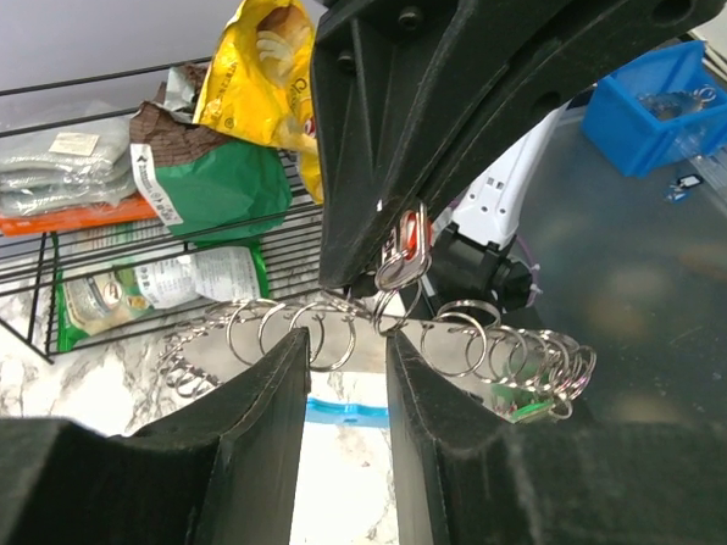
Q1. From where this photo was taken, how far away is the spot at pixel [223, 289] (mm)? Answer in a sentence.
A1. The spot at pixel [223, 289] is at a depth of 568 mm.

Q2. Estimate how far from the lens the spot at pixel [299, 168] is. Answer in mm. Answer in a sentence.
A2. From the viewpoint of this photo, the spot at pixel [299, 168] is 517 mm away.

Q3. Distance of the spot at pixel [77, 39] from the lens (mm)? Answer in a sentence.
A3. Seen from the camera, the spot at pixel [77, 39] lies at a depth of 525 mm.

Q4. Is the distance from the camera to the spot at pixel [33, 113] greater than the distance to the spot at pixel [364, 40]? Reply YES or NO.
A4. YES

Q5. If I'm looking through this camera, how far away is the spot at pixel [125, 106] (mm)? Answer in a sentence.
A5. By my estimate, the spot at pixel [125, 106] is 562 mm from the camera.

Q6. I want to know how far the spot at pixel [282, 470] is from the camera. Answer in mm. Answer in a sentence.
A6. In this image, the depth of the spot at pixel [282, 470] is roughly 102 mm.

